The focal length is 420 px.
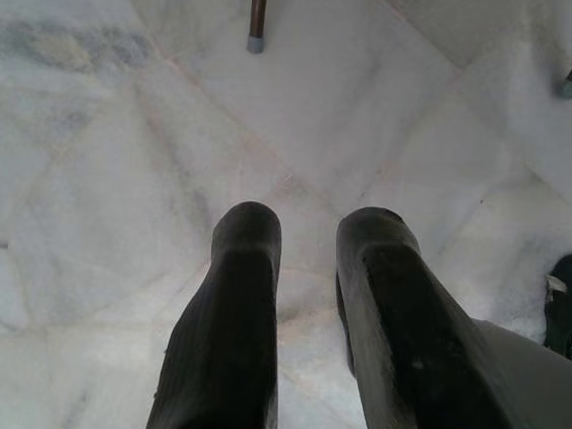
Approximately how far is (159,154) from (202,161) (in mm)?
71

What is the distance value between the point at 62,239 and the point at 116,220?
0.099m

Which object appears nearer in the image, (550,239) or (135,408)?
(550,239)

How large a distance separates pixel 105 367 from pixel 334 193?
459mm

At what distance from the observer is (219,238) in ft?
0.302

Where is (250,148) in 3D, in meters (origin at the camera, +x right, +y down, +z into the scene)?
(-0.054, -0.100, 0.623)

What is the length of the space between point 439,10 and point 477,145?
8.05 inches

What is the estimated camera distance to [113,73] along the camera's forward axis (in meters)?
0.641

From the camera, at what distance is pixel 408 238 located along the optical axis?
94mm

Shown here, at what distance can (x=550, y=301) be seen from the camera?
23.55 inches

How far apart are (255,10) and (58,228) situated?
1.500ft

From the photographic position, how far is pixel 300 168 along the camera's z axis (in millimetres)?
618

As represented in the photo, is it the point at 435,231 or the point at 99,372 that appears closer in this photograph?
the point at 435,231

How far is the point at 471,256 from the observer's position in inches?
23.79

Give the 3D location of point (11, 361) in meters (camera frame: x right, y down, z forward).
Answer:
(-0.456, 0.244, 0.678)

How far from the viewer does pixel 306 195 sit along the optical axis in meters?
0.619

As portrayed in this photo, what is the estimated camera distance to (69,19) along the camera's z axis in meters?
0.647

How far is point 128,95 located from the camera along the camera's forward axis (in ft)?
2.097

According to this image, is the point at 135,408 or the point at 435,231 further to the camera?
the point at 135,408

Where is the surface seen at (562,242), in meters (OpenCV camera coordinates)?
(0.395, 0.040, 0.594)

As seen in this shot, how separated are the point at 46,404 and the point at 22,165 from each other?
0.395m
